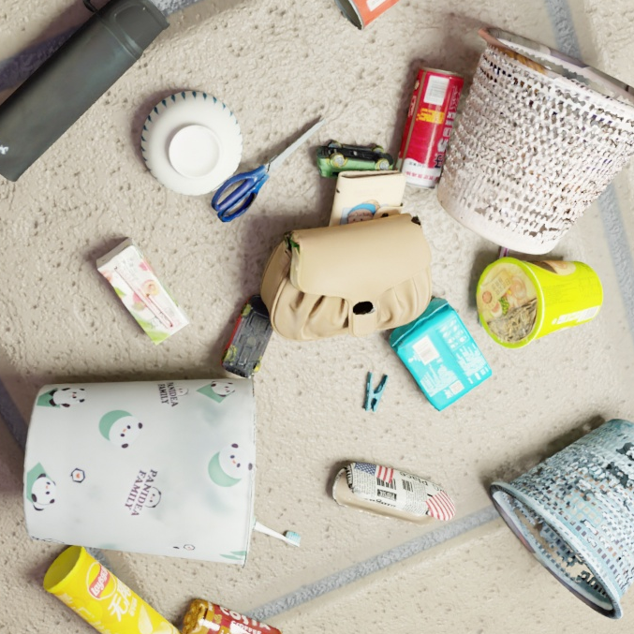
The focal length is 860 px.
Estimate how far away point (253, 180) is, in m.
1.01
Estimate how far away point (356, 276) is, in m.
0.96
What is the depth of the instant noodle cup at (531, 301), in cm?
106.6
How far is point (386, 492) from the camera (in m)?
1.12
